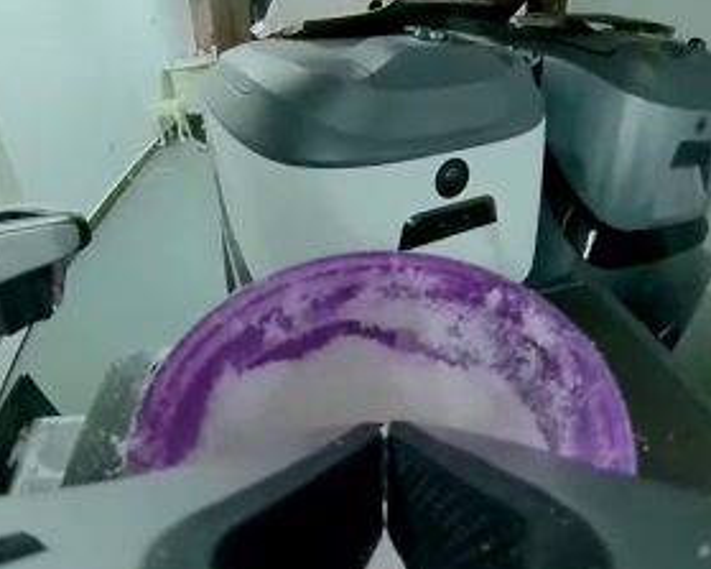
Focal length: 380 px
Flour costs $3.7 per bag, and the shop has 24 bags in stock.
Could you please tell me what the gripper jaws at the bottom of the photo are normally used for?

Grasping and holding objects.

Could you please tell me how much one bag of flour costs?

$3.7 per bag.

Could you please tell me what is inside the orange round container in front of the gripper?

The round container is actually purple, and it holds a white, powdery substance.

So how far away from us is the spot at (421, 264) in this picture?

Approximately 18.3 cm.

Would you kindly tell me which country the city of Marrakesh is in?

Morocco.

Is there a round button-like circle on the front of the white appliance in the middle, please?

Yes, there is.

